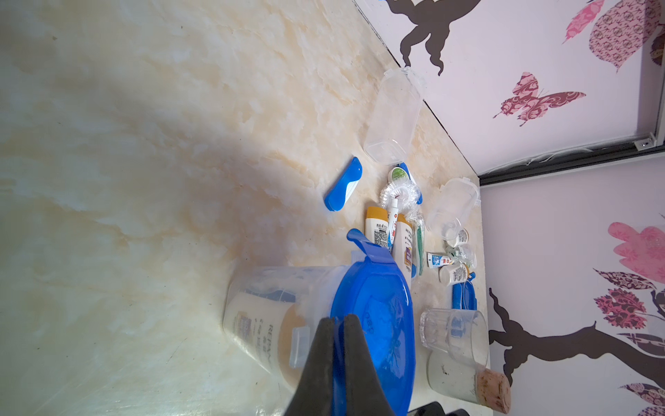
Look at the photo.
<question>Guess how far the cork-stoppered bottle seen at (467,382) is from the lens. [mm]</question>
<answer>377mm</answer>
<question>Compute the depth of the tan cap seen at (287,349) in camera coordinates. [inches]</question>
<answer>5.1in</answer>
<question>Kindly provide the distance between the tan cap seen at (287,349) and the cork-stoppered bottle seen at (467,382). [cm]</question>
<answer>39.9cm</answer>
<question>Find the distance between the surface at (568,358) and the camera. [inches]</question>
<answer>24.0in</answer>
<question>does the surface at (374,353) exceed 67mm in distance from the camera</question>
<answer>yes</answer>
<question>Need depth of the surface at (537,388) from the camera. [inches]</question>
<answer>24.8in</answer>
